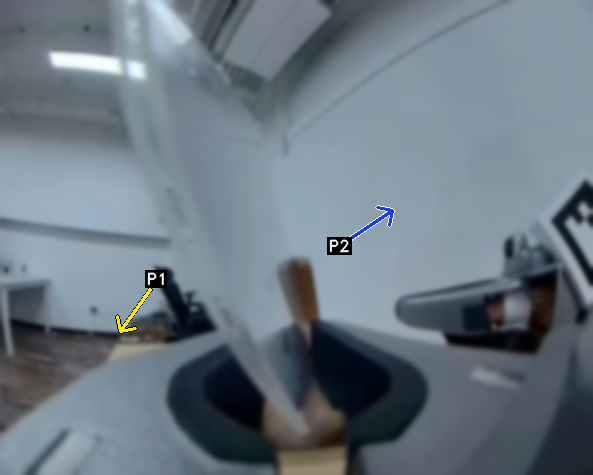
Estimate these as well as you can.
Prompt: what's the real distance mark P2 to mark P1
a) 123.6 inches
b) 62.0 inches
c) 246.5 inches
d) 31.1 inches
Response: a

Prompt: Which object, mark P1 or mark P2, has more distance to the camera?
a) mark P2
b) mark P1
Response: b

